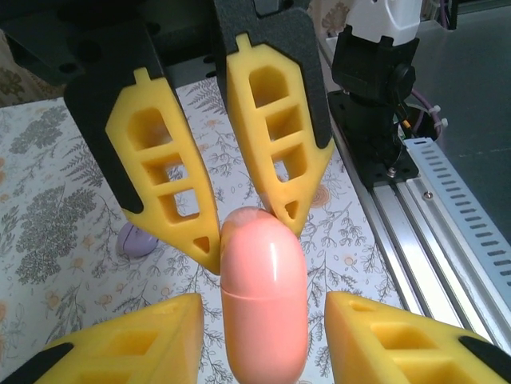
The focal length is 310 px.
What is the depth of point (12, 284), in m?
0.366
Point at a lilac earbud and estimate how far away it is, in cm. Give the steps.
Pixel: (136, 243)
Edge pixels: (119, 234), (150, 252)
Apparent size = sqrt((150 - 119)^2 + (252 - 234)^2) = 36 px
Physical size ≈ 4.4 cm
Depth = focal length * physical size / apparent size = 310 * 4.4 / 36 = 37.9 cm
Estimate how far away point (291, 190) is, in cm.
9.8
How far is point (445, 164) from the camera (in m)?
0.403
